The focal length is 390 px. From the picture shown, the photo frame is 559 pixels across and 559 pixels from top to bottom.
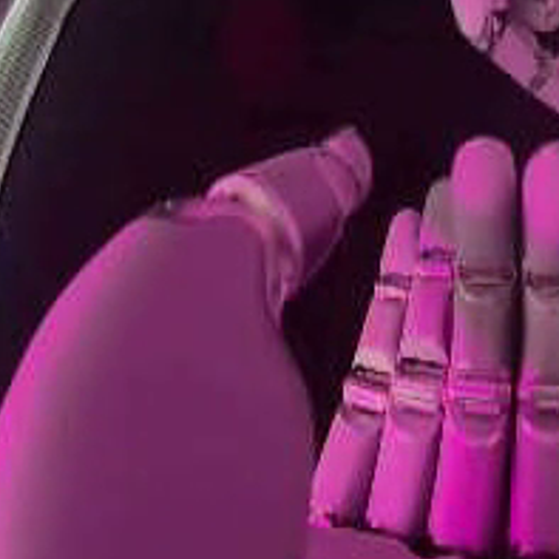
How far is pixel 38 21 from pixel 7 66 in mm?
287

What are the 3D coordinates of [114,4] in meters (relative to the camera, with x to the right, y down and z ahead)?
(-0.682, -0.913, 1.361)

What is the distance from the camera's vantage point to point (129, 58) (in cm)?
119.4

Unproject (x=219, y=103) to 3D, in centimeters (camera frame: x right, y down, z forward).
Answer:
(-15.8, -37.2, 97.0)

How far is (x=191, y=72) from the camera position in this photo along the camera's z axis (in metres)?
1.046

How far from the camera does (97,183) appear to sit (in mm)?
1057

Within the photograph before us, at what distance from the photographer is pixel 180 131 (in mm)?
992

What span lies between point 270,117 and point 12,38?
4.435ft

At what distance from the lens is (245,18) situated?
1.032m

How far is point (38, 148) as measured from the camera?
124.4 cm

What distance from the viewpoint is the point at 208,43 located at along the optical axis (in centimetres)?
105.6

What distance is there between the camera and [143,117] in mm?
1066

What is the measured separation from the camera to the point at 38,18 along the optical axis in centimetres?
145.3

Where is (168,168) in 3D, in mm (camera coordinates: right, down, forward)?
(-289, -233, 967)
